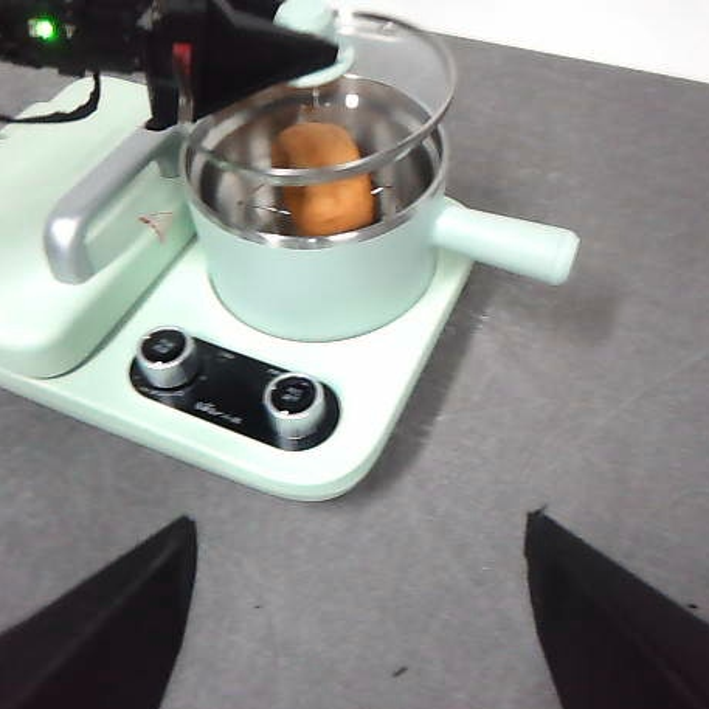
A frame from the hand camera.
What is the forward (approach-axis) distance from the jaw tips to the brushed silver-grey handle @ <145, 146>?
Looks like 353 millimetres.

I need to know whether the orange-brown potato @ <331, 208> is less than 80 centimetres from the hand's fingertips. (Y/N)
Y.

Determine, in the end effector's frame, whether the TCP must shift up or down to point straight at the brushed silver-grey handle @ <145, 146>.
It's up.

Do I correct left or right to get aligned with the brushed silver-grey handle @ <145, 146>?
Pretty sure it's left.

